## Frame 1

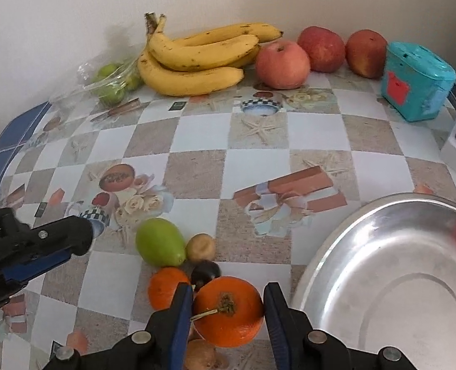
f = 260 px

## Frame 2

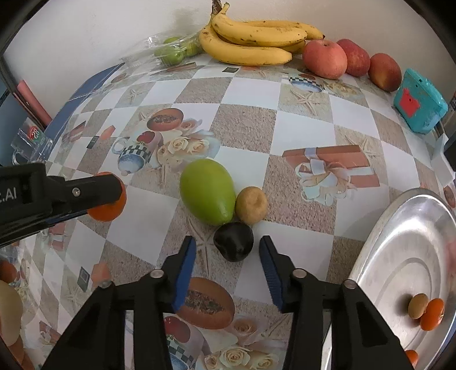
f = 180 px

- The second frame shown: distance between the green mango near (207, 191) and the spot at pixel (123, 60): 38.8 cm
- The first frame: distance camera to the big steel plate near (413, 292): 15.6 cm
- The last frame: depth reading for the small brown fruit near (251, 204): 11.7 cm
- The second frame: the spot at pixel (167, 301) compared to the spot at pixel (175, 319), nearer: The spot at pixel (167, 301)
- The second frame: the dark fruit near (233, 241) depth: 10.9 cm
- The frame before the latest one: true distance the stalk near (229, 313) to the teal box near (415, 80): 30.8 cm
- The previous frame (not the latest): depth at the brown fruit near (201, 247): 19.3 cm
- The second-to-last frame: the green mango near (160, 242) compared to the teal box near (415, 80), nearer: The green mango
